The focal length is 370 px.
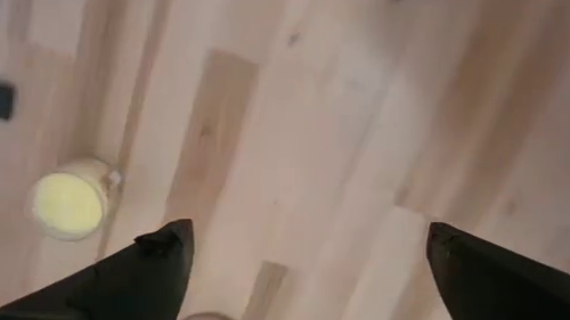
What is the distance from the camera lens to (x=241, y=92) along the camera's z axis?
0.28m

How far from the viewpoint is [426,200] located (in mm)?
314

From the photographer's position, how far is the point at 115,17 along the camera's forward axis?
258 millimetres

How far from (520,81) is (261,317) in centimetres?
29.2

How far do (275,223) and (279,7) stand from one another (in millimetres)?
167

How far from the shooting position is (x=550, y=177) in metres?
0.32

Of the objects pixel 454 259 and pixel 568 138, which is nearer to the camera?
pixel 454 259

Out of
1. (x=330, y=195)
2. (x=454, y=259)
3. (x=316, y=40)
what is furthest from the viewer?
(x=330, y=195)

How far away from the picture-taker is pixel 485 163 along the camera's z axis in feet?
1.02

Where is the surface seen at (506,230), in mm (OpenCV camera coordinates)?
(196, 63, 328)

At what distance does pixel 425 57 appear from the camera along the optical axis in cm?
28.4

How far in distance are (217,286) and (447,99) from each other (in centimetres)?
24.6

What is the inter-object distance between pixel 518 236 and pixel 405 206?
0.11 metres

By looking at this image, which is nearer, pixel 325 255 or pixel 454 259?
pixel 454 259

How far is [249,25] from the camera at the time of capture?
26.7cm

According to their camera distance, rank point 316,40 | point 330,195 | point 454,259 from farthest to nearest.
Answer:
point 330,195, point 316,40, point 454,259

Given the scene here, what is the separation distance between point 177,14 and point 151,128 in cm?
8.4

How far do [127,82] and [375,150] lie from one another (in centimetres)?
19.6

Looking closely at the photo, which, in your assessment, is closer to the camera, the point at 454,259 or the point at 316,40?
the point at 454,259

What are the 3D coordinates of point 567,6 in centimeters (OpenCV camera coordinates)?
(21.0, -11.5, 28.3)

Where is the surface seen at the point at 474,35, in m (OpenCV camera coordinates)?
(0.142, -0.093, 0.283)

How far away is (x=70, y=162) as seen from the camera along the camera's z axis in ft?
0.89

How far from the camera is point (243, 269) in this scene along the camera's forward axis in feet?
1.04
